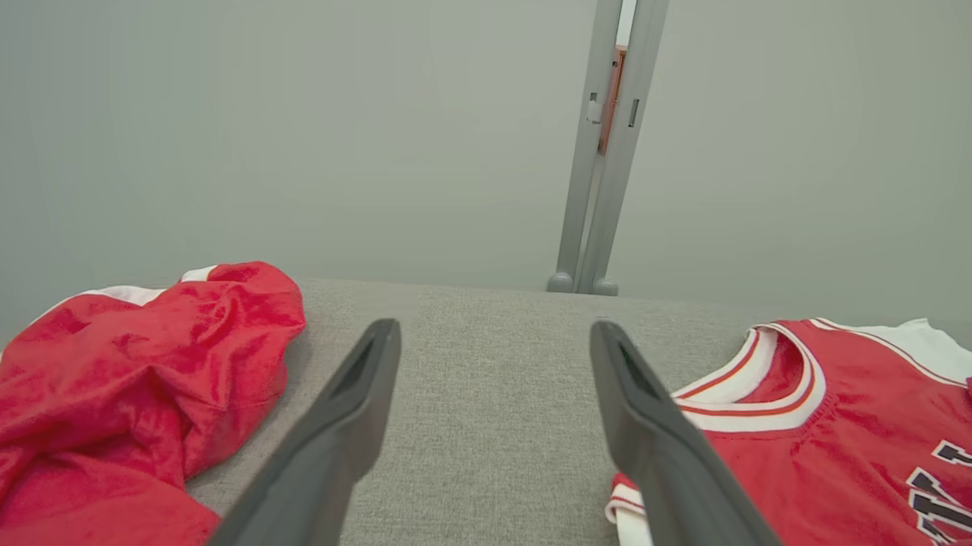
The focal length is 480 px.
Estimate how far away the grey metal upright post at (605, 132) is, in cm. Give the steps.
Actual span ≈ 8.1 cm
Opposite edges: (577, 128), (638, 138)
Span in pixels = √((638 - 577)² + (138 - 128)²) = 62 px
Depth = focal length × actual span / span in pixels = 480 × 8.1 / 62 = 62.7 cm
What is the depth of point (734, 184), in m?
0.662
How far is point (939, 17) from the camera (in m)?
0.559
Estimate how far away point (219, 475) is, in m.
0.222
